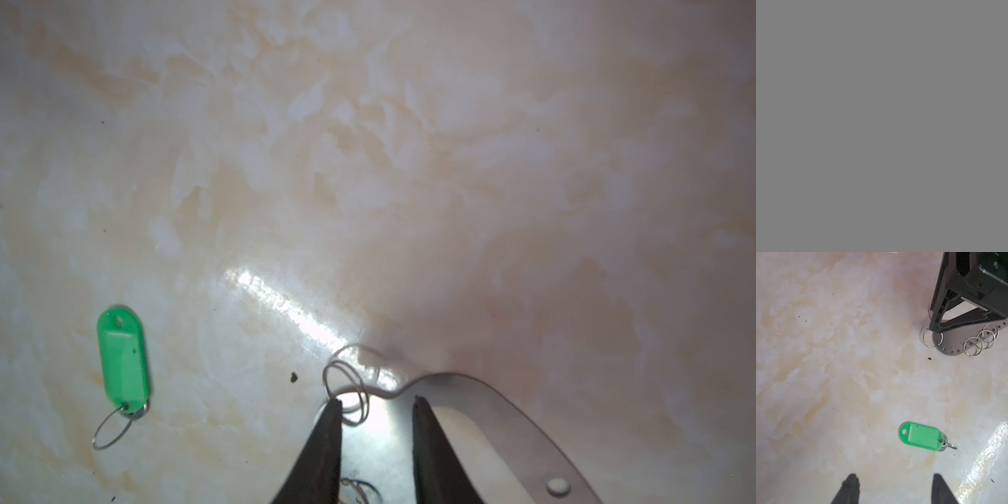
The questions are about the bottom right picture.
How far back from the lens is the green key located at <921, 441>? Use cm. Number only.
21.7
